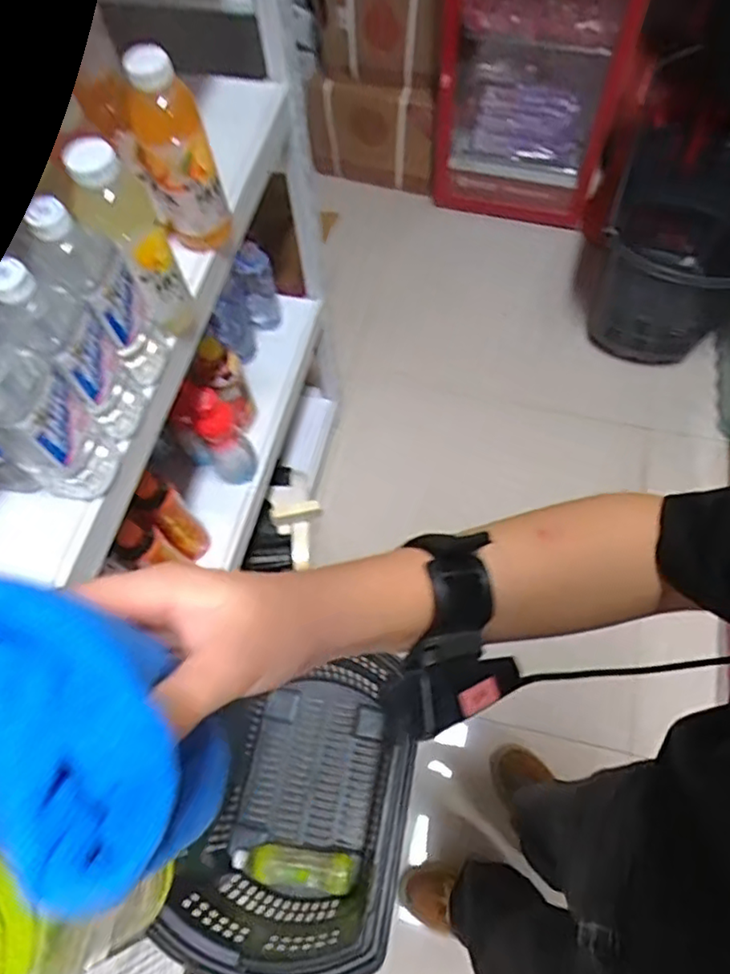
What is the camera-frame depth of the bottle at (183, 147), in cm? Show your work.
Opposite edges: (140, 43), (204, 251)
Real size parallel to the image plane ≈ 22.5 cm
Size in pixels = √((204 - 140)² + (251 - 43)²) = 218 px
Focal length ≈ 630 px
Distance = focal length × real size / size in pixels = 630 × 22.5 / 218 = 65.0 cm
